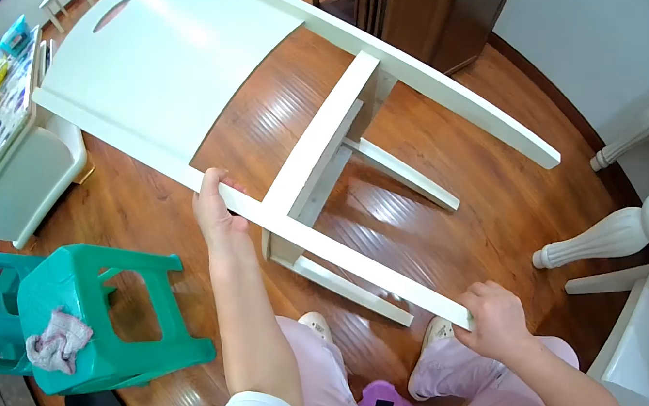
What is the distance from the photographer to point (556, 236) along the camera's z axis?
0.867 metres

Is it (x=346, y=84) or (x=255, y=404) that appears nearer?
(x=255, y=404)

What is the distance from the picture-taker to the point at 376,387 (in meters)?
0.703

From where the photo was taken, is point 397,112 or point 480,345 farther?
point 397,112

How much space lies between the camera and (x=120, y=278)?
2.739 feet

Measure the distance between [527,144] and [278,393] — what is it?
0.579m

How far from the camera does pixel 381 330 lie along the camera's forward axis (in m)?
0.765

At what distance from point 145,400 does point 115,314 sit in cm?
30.5

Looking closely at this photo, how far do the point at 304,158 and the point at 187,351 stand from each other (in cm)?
59.6

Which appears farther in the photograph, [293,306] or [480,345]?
[293,306]

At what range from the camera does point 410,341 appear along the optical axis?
0.744 meters

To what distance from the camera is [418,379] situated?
0.656m

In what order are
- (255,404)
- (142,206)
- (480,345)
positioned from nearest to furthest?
(255,404)
(480,345)
(142,206)

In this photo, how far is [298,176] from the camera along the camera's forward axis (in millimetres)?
409

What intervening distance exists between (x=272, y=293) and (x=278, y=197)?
492 mm

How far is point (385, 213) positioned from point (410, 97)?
1.445 feet

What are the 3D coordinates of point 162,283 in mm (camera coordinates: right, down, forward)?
(-419, 195, 668)

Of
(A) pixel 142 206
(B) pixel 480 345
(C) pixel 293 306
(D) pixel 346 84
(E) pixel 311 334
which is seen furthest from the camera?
(A) pixel 142 206

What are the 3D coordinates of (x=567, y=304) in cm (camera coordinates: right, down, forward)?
(90.1, 33.8, 77.8)

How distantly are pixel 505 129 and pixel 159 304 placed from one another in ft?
2.789

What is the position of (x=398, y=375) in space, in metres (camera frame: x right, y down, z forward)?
(0.215, 0.487, 0.734)

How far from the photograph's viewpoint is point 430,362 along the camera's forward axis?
64.4cm

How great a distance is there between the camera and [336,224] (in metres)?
0.873
